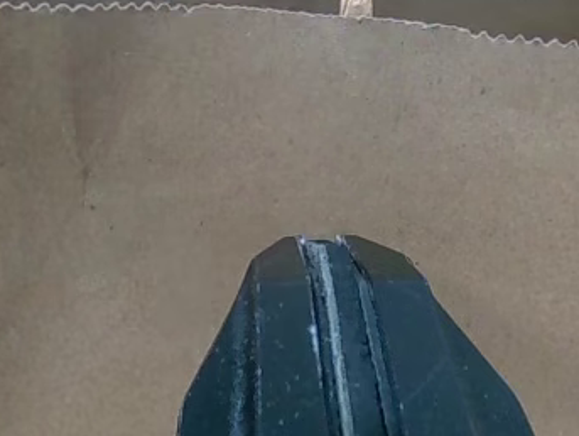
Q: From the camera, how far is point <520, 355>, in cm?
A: 12.0 cm.
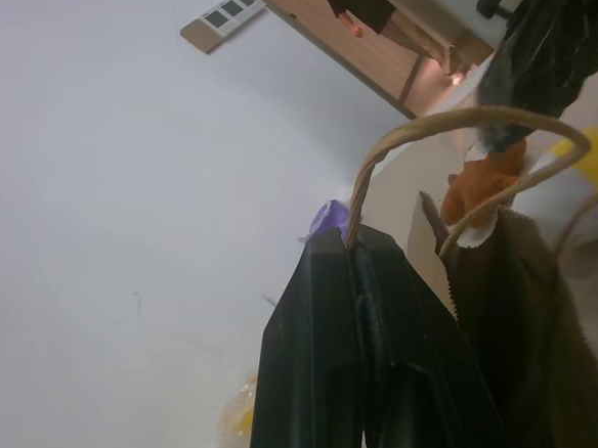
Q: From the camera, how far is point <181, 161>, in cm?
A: 85.7 cm.
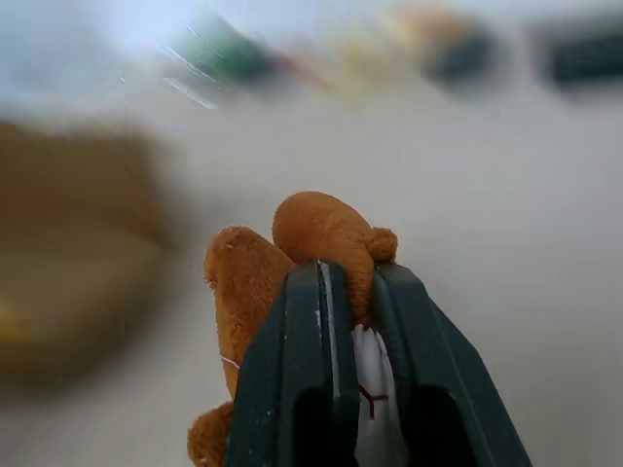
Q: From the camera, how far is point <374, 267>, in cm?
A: 8.8 cm.
